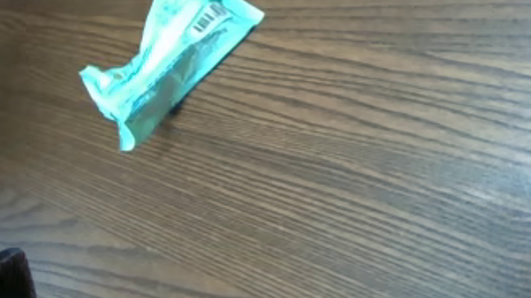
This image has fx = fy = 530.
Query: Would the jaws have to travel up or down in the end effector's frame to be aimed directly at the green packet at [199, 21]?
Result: The gripper should go down.
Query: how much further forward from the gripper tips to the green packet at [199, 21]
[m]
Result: About 0.257 meters along the axis.
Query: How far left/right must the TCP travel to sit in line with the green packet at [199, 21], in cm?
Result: Should be 5.4 centimeters left.
